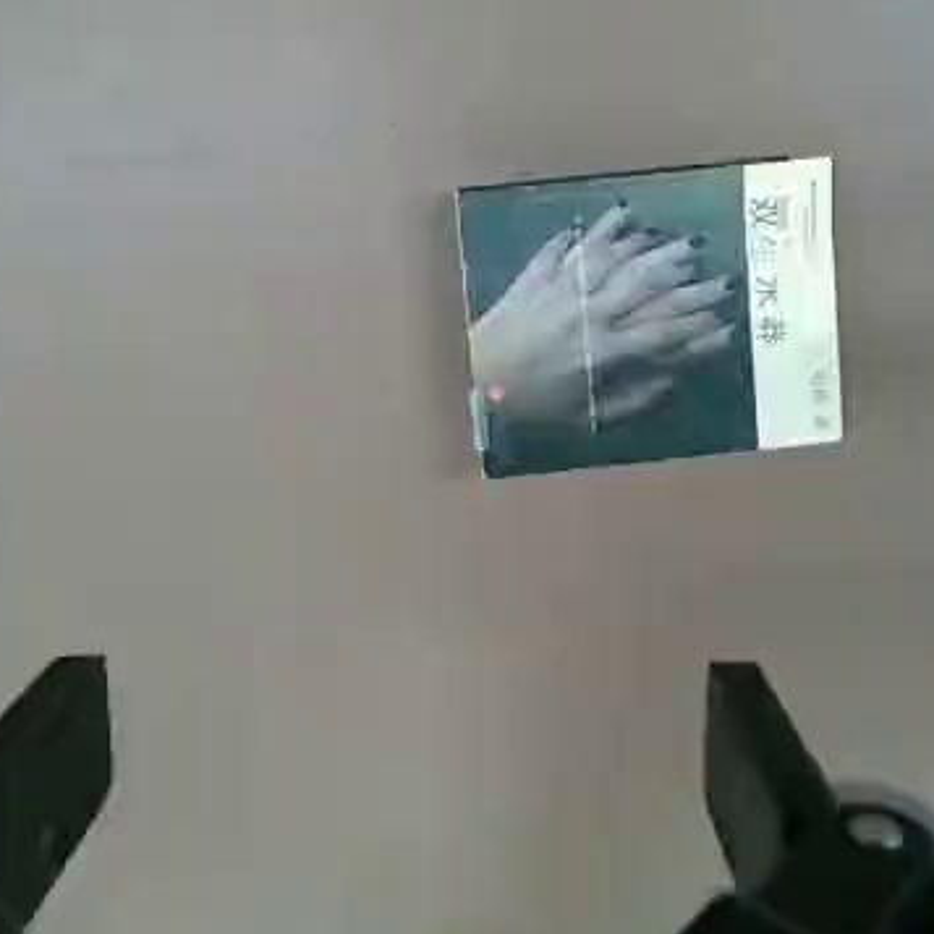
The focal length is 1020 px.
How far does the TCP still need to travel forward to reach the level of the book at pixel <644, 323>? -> About 0.425 metres.
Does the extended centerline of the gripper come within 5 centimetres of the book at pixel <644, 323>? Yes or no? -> No.
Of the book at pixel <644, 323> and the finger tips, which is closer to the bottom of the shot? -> The finger tips.
